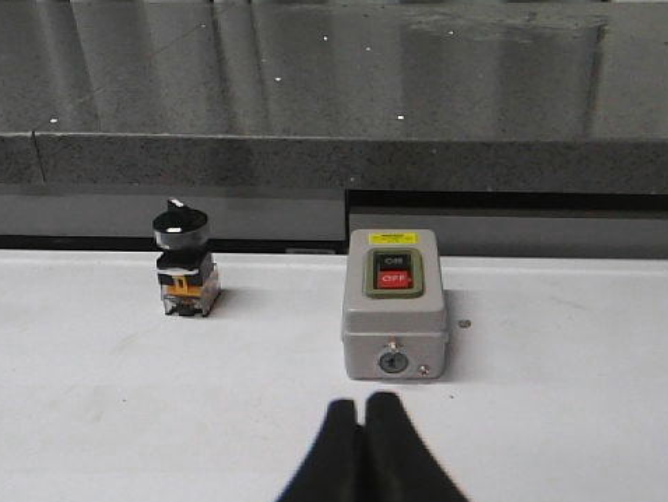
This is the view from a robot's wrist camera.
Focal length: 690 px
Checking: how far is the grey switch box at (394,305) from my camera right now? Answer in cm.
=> 37.4 cm
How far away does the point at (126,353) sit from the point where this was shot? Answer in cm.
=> 42.7 cm
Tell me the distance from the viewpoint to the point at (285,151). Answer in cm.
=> 48.9 cm
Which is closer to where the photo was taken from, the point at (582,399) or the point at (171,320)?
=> the point at (582,399)
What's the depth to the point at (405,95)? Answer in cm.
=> 57.9 cm
